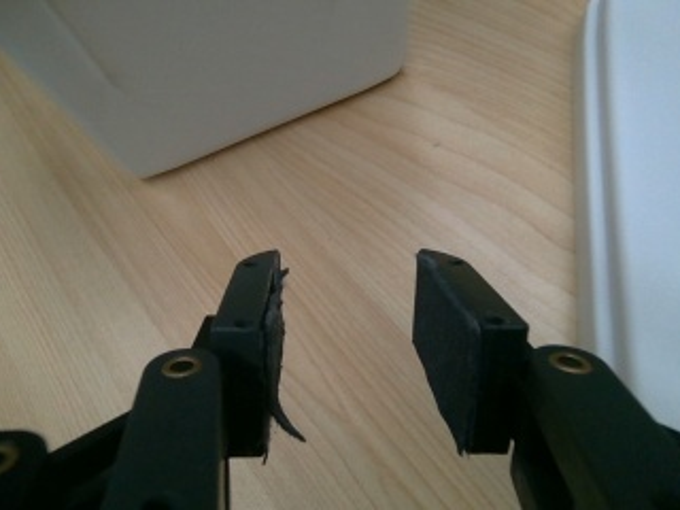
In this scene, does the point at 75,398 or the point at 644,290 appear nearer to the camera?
the point at 644,290

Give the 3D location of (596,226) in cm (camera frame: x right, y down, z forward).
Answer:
(9.3, -1.0, 17.3)

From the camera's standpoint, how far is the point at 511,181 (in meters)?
0.203

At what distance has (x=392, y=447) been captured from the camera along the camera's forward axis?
0.535 feet

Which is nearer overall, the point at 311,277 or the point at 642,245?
the point at 642,245

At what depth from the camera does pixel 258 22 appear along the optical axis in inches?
7.09

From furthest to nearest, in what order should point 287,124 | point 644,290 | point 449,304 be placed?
point 287,124, point 644,290, point 449,304

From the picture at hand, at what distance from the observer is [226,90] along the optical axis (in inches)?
7.95

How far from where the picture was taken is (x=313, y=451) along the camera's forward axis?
0.545 ft

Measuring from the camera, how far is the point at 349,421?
0.554ft

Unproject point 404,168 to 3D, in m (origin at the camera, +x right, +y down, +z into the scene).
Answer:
(0.029, -0.040, 0.214)

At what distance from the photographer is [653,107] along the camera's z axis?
0.589ft

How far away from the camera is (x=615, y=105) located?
0.183 meters

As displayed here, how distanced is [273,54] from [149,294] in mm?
119

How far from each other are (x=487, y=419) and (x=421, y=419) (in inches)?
3.74

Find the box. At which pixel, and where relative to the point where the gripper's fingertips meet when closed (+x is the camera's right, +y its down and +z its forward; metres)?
(213,64), offset (-0.055, -0.086, 0.076)

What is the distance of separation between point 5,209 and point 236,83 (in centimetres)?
15.6

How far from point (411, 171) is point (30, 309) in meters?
0.192
